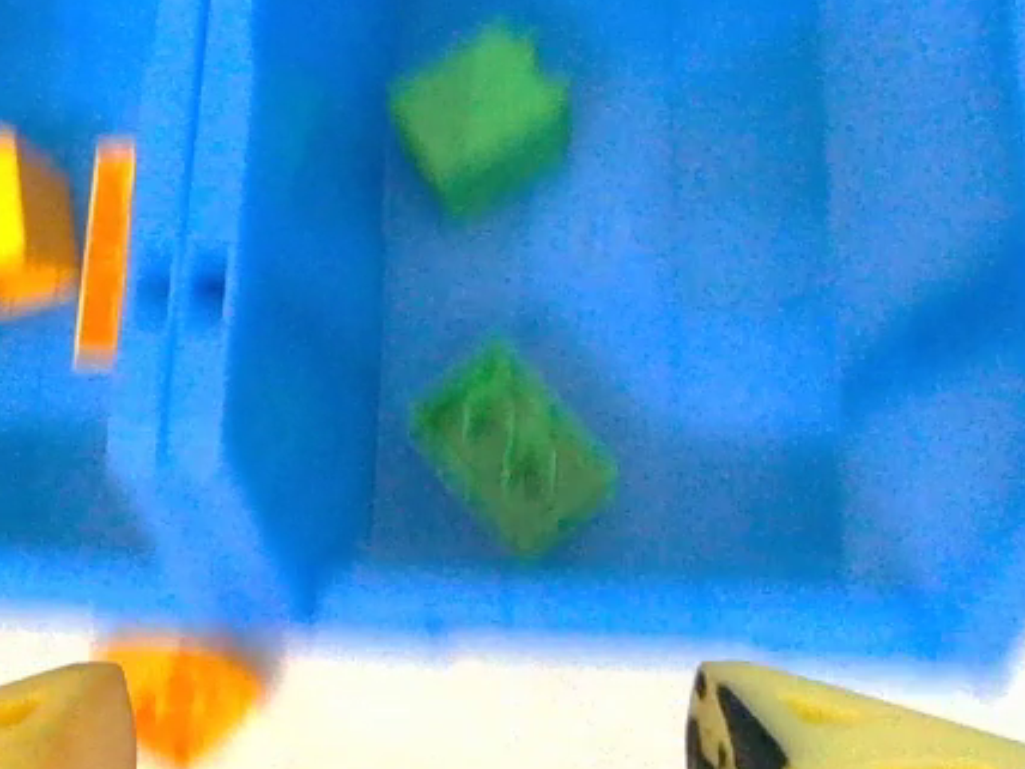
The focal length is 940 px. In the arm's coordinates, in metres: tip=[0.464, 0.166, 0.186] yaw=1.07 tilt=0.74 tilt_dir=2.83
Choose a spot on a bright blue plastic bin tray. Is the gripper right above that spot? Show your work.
Bright blue plastic bin tray: pixel (643, 604)
Spot straight below the gripper: (498, 656)
Error right in the image ≈ 0.032 m
Error up in the image ≈ 0.011 m
Image right, in the arm's axes = (cos(yaw), sin(yaw)) = (cos(1.07), sin(1.07)) = (0.480, 0.877)
Image up, in the arm's axes = (-sin(yaw), cos(yaw)) = (-0.877, 0.480)
Move = error right * image right + error up * image up = 0.032 * (0.480, 0.877) + 0.011 * (-0.877, 0.480) = (0.006, 0.033) m
New position = tip + move = (0.464, 0.166) + (0.006, 0.033) = (0.470, 0.199) m
Length of the move = sqrt(0.006^2 + 0.033^2) = 0.034 m
Lined up (within 0.02 m)? 0.034 >= 0.02, so no
